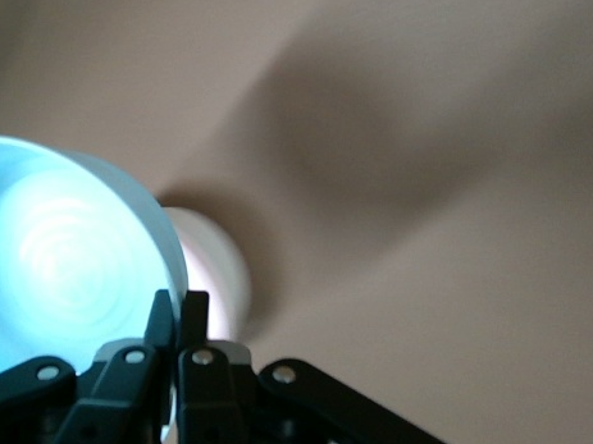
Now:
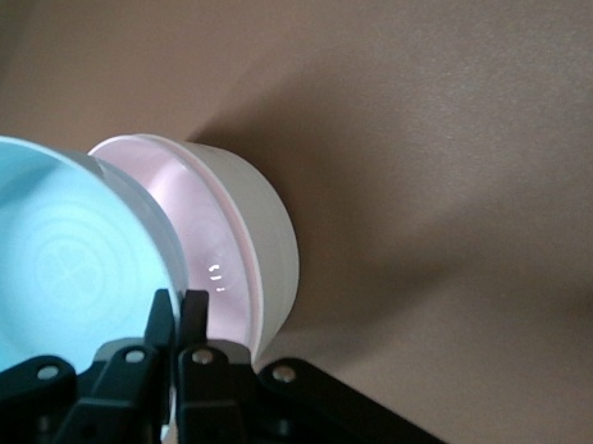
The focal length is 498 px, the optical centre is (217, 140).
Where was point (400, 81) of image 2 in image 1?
[292, 150]
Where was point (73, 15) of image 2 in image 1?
[35, 102]
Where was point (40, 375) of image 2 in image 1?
on the gripper
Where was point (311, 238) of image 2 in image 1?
[251, 253]
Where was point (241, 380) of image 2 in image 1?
on the gripper
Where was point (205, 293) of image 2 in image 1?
on the gripper
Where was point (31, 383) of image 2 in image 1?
on the gripper
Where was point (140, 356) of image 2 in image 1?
on the gripper
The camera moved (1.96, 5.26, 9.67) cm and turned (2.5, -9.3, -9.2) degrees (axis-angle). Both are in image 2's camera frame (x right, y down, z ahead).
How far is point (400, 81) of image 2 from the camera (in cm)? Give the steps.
Same point in image 1: (292, 150)
Lens distortion: small
Corrected for the turn = (292, 150) rotated by (-2.5, 9.3, 9.2) degrees = (373, 192)
Parallax in y = 192 − 81 = 111 px
Pixels from centre = 192 − 140 = 52 px
Depth = (focal length × move down − pixels from centre × move ahead) / parallax = (498 × 5.26 − 52 × 9.67) / 111 = (2619.48 − 502.84) / 111 = 2116.64 / 111 = 19.1 cm
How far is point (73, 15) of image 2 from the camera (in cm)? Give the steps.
Same point in image 1: (35, 102)
Lens distortion: small
Corrected for the turn = (35, 102) rotated by (-2.5, 9.3, 9.2) degrees = (129, 104)
Parallax in y = 104 − 15 = 89 px
Pixels from centre = 104 − 140 = -36 px
Depth = (focal length × move down − pixels from centre × move ahead) / parallax = (498 × 5.26 − (-36) × 9.67) / 89 = (2619.48 − (-348.12)) / 89 = 2967.6 / 89 = 33.3 cm
